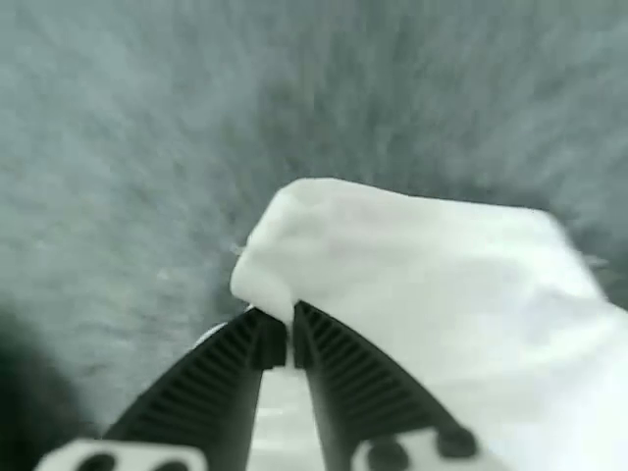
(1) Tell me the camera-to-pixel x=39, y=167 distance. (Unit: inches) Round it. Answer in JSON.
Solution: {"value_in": 6}
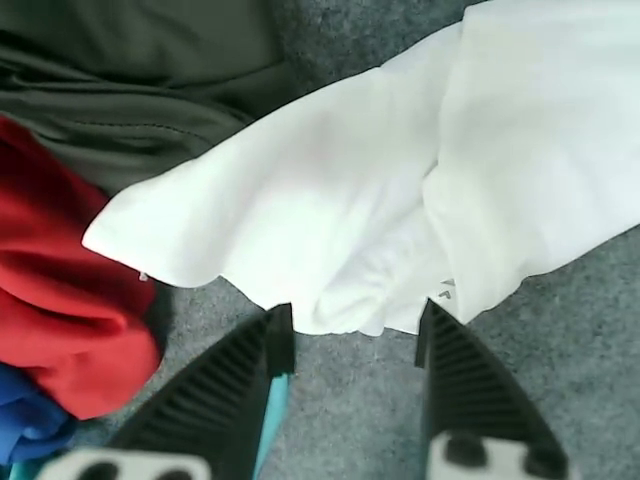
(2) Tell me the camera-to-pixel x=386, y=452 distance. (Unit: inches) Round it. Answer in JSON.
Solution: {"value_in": 10}
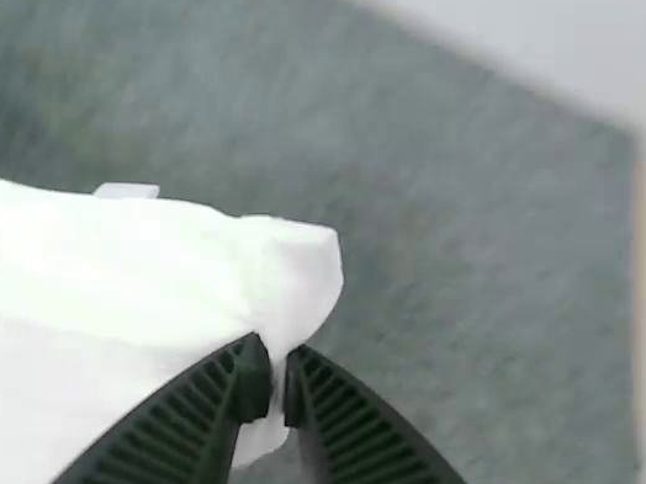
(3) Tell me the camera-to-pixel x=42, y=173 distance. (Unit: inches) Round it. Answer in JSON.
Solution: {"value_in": 13}
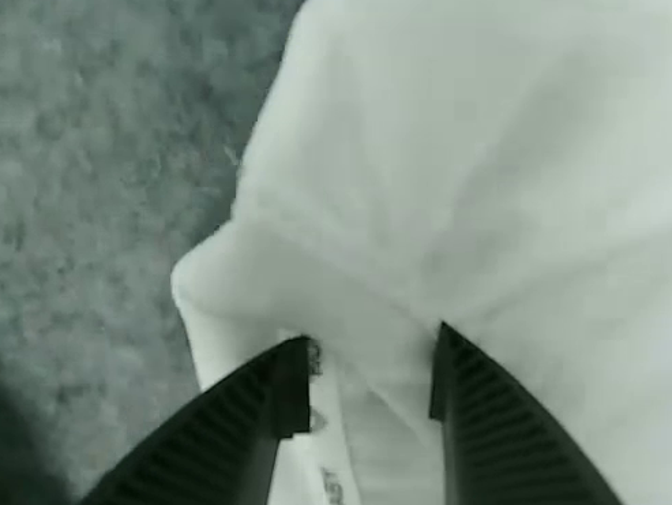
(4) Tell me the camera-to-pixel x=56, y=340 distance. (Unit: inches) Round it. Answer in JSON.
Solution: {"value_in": 5}
